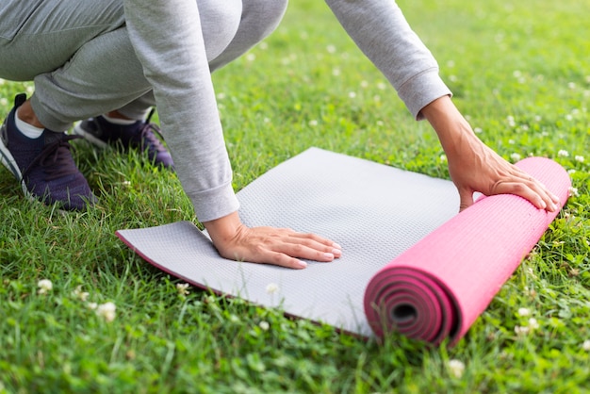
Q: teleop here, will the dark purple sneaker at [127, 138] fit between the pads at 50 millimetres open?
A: no
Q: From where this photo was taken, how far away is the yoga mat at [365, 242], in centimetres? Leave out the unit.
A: 155.8
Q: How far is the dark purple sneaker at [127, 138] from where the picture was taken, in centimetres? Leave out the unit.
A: 188.8
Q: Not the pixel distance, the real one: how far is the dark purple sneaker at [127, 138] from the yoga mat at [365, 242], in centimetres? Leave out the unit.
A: 56.4
